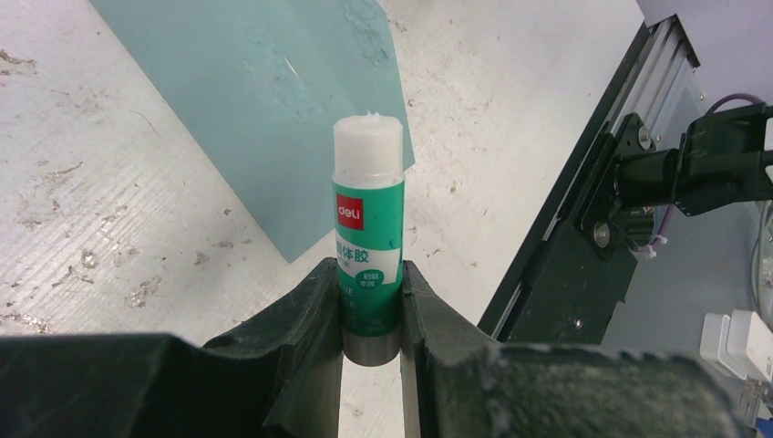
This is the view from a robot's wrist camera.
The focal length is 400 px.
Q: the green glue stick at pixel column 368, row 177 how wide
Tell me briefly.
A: Best guess: 1.8 cm.
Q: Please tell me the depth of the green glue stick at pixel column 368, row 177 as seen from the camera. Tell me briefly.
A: Maybe 9.6 cm.
